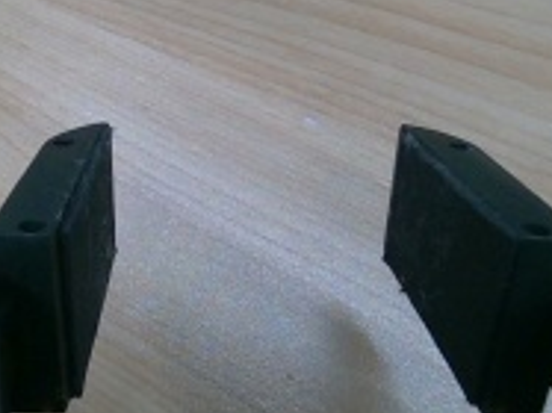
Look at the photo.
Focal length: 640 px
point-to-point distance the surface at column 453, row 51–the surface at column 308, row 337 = 3.3 inches
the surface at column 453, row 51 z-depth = 6.3 inches
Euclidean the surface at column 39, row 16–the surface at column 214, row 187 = 2.8 inches
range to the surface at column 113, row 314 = 4.7 inches
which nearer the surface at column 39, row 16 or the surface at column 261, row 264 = The surface at column 261, row 264
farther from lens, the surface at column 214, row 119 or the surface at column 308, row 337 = The surface at column 214, row 119
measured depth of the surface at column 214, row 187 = 5.3 inches
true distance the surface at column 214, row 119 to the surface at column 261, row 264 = 1.5 inches
